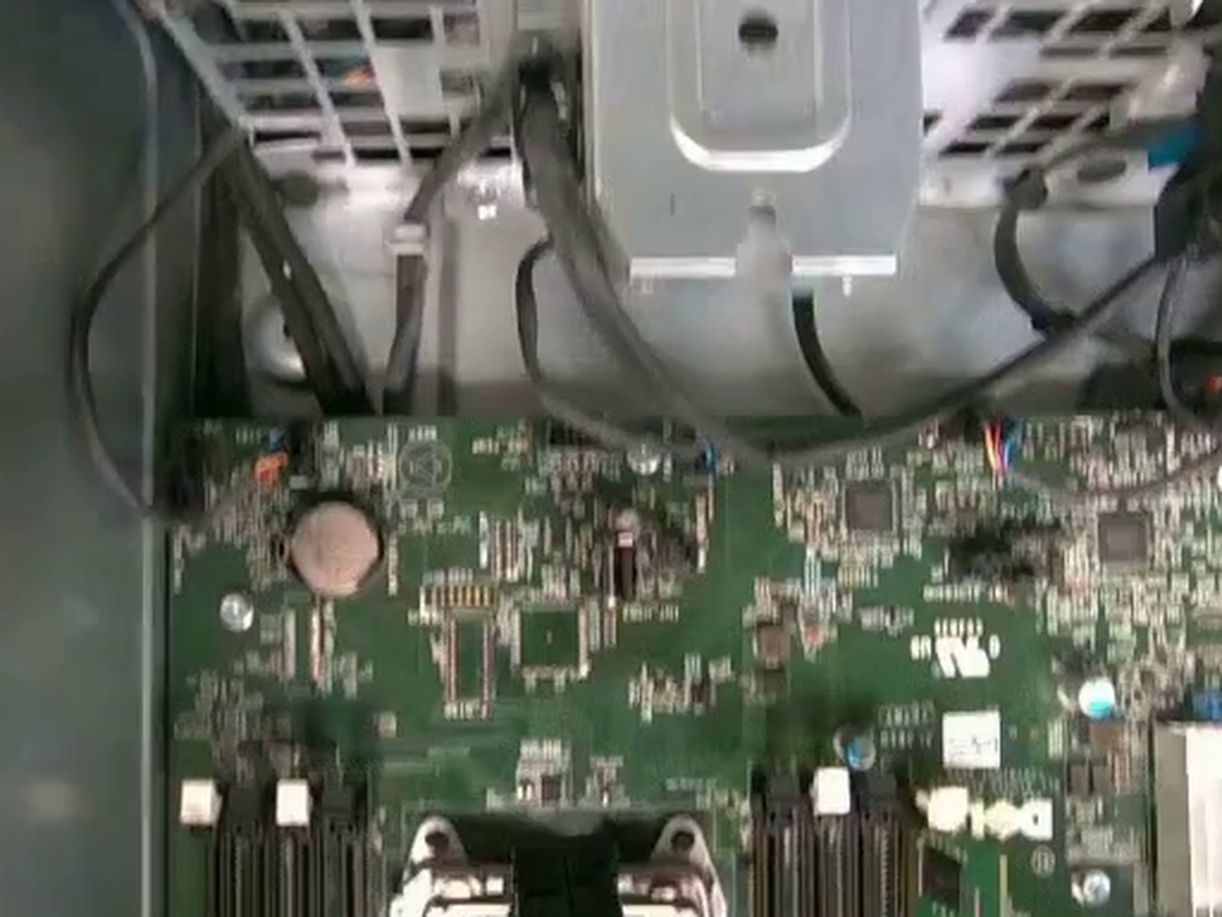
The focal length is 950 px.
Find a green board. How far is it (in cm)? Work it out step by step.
Pixel: (891, 595)
Opposite edges: (172, 709), (1147, 755)
Size in the image = √((1147 − 172)² + (755 − 709)²) = 976 px
Physical size ≈ 22.4 cm
Depth = focal length × physical size ÷ size in the image = 950 × 22.4 ÷ 976 = 21.8 cm
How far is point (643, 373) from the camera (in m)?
0.166
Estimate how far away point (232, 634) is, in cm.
21.9
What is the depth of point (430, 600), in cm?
21.9
